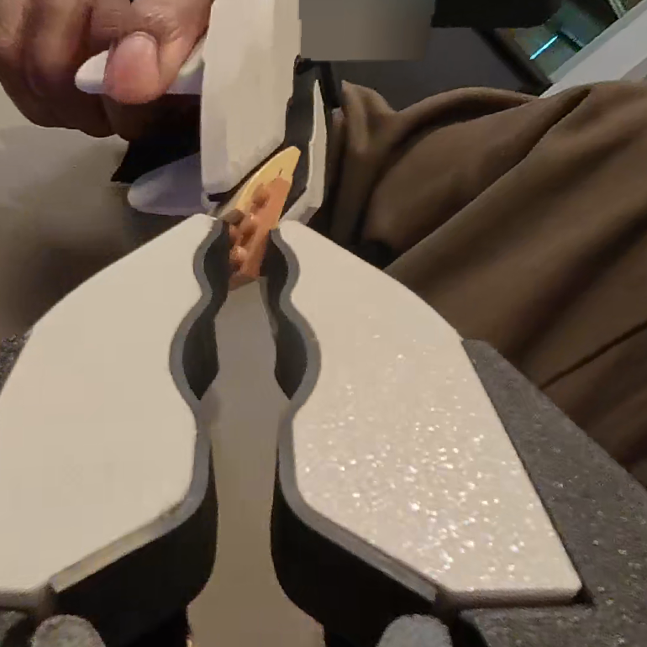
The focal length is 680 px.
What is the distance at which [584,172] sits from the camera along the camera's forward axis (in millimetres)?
365

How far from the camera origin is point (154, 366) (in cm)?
8.8

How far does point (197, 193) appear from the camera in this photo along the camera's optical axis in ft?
0.640

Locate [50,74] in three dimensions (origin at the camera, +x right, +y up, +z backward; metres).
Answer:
(-0.089, 0.081, -0.204)

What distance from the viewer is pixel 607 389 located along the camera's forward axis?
0.327m

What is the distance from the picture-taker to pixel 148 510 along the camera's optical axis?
2.78 inches

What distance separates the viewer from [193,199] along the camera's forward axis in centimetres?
19.4

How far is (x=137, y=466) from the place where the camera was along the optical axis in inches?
2.95

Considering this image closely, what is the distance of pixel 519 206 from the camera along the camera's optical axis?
36.9cm

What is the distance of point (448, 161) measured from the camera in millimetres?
405
